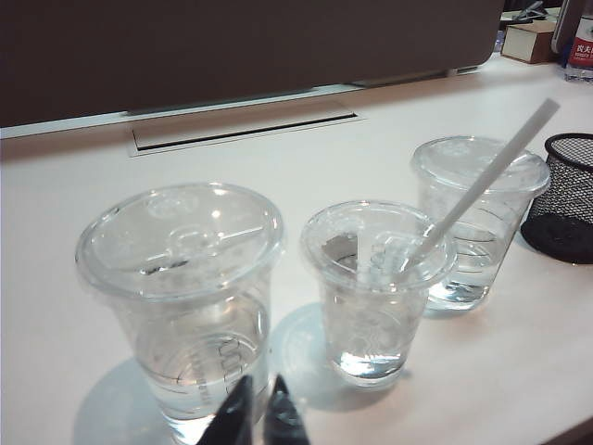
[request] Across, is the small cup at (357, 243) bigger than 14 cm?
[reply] No
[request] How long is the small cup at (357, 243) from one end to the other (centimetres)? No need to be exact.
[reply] 11 cm
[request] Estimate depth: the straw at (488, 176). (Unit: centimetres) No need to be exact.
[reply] 21 cm
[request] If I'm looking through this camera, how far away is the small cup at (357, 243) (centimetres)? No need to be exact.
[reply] 26 cm
